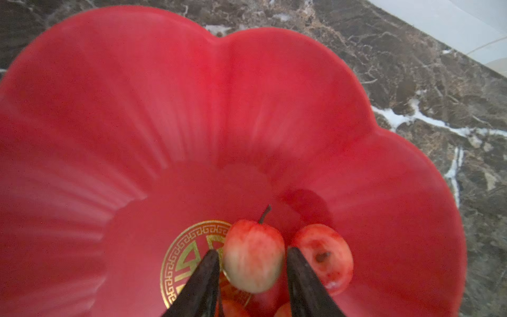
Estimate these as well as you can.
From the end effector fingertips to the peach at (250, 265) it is 0.9 centimetres.
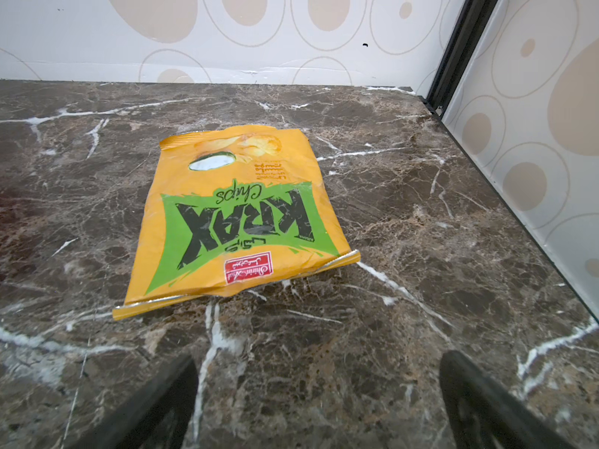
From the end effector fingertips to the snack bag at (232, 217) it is 13.6 centimetres.
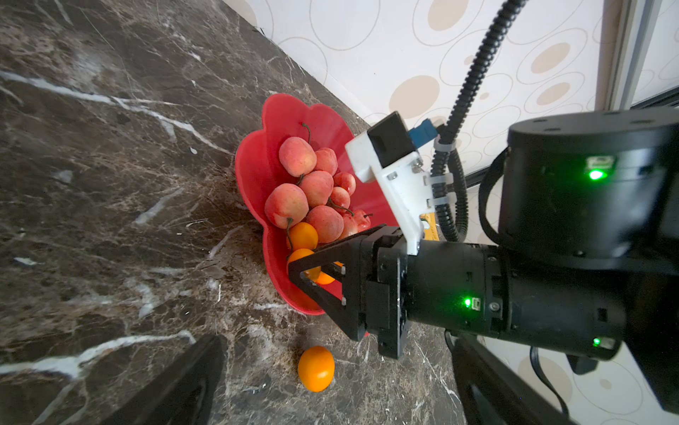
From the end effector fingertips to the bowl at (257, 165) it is 17.2 centimetres.
